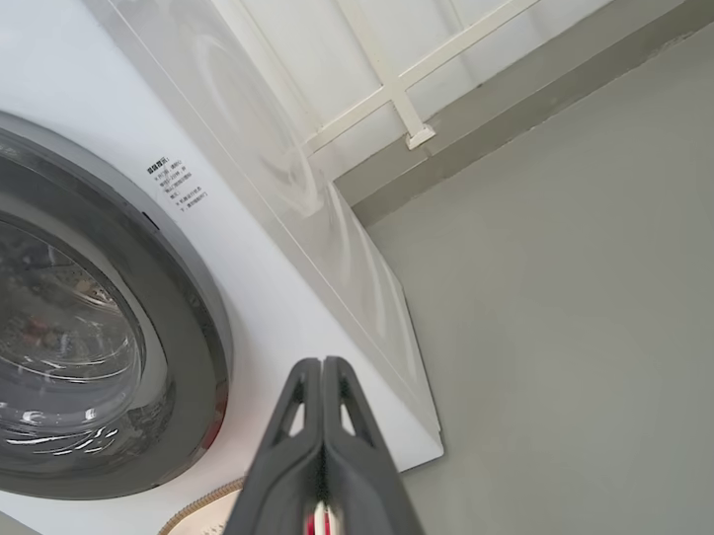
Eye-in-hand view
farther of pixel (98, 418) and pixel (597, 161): Pixel (597, 161)
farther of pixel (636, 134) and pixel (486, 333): Pixel (636, 134)
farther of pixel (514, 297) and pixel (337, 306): Pixel (514, 297)
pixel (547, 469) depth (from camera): 23 in
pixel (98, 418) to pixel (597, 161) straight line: 39 in
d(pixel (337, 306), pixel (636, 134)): 32 in
